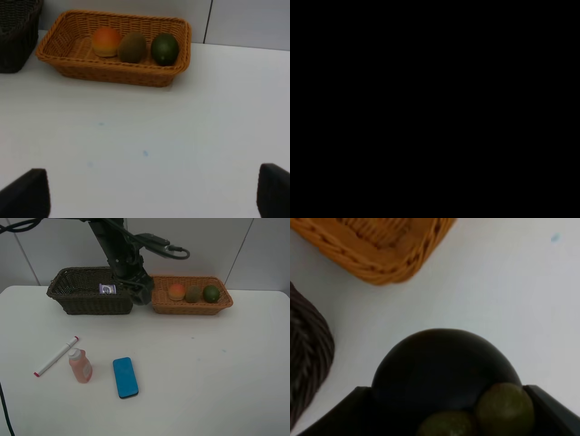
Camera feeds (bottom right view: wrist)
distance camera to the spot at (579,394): 25.2 cm
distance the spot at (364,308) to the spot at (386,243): 6.0 cm
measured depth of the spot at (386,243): 22.1 cm
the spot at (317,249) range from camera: 23.9 cm
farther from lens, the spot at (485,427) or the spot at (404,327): the spot at (404,327)
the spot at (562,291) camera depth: 24.5 cm
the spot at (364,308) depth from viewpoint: 24.2 cm
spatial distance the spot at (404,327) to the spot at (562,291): 14.3 cm
